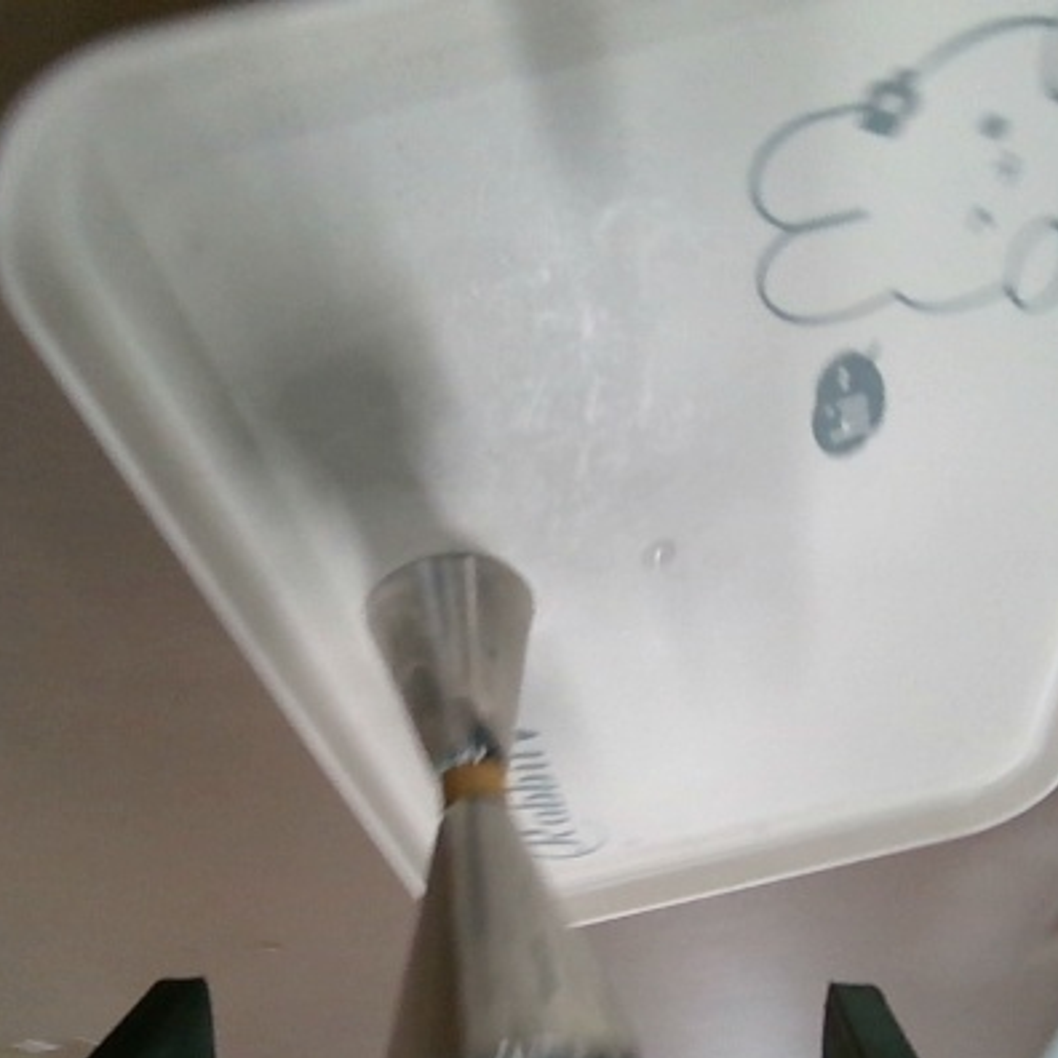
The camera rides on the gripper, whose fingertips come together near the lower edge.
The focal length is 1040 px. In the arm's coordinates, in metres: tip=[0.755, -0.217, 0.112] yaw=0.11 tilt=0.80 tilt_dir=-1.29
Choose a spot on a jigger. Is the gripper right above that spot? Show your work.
Jigger: at (479, 883)
Spot straight below the gripper: (515, 1024)
Error right in the picture ≈ -0.003 m
Error up in the picture ≈ -0.005 m (measured in the arm's xy plane; from this camera angle, the point appears above the landing spot)
Picture right, in the arm's axes = (cos(yaw), sin(yaw)) = (cos(0.11), sin(0.11)) = (0.994, 0.110)
Picture up, in the arm's axes = (-sin(yaw), cos(yaw)) = (-0.110, 0.994)
Move = error right * picture right + error up * picture up = -0.003 * (0.994, 0.110) + (-0.005) * (-0.110, 0.994) = (-0.002, -0.005) m
Goal = tip + move = (0.755, -0.217) + (-0.002, -0.005) = (0.753, -0.222) m
Length of the move = sqrt((-0.002)^2 + (-0.005)^2) = 0.005 m
Lined up (within 0.02 m)? 0.005 < 0.02, so yes
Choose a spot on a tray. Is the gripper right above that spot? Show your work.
Tray: at (602, 321)
Spot straight below the gripper: (515, 1024)
Error right in the picture ≈ 0.036 m
Error up in the picture ≈ 0.056 m
Picture right, in the arm's axes = (cos(yaw), sin(yaw)) = (cos(0.11), sin(0.11)) = (0.994, 0.110)
Picture up, in the arm's axes = (-sin(yaw), cos(yaw)) = (-0.110, 0.994)
Move = error right * picture right + error up * picture up = 0.036 * (0.994, 0.110) + 0.056 * (-0.110, 0.994) = (0.030, 0.060) m
Goal = tip + move = (0.755, -0.217) + (0.030, 0.060) = (0.785, -0.157) m
Length of the move = sqrt(0.030^2 + 0.060^2) = 0.067 m
Lined up (within 0.02 m)? 0.067 >= 0.02, so no
